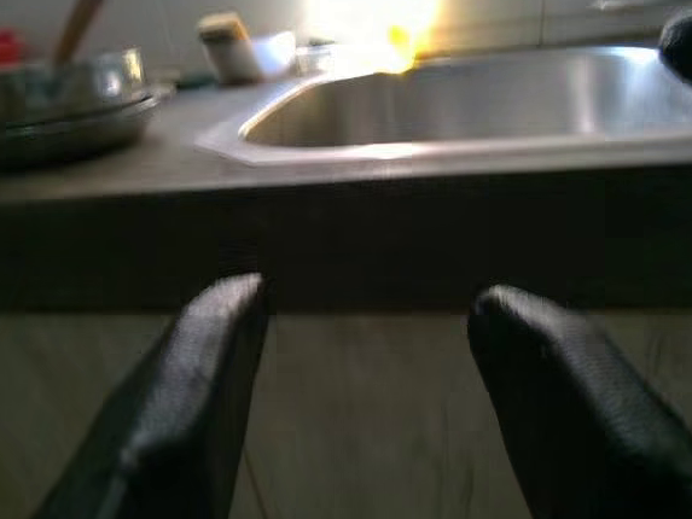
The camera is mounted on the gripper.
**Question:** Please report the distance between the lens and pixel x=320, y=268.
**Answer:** 10.5 inches

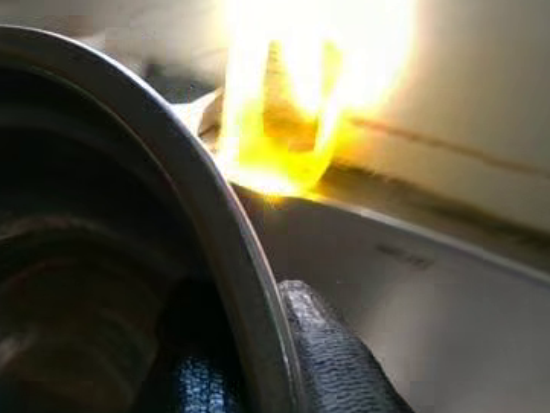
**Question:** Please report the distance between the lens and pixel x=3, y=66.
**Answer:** 3.6 inches

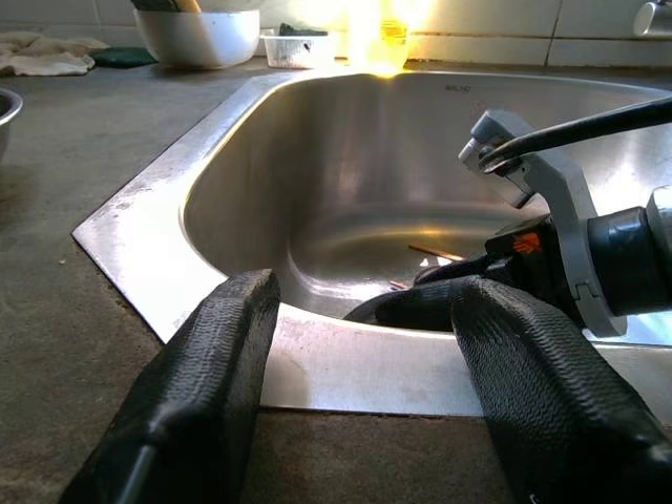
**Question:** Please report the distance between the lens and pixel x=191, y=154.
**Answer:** 8.9 inches

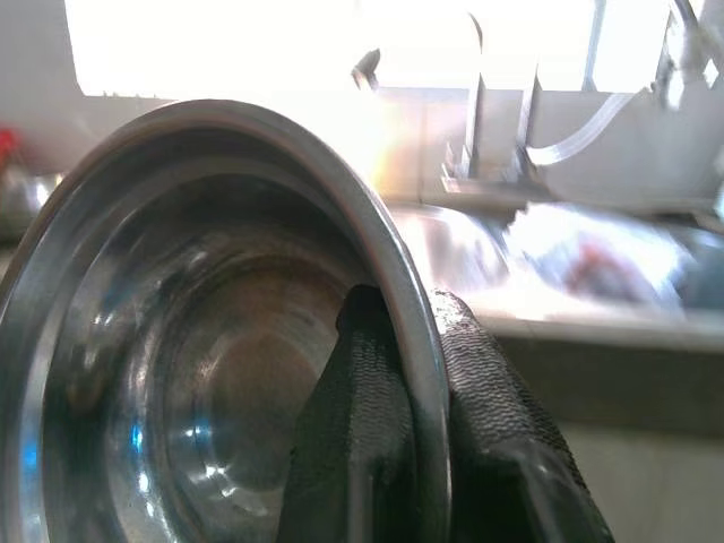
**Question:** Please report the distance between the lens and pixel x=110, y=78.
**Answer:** 36.6 inches

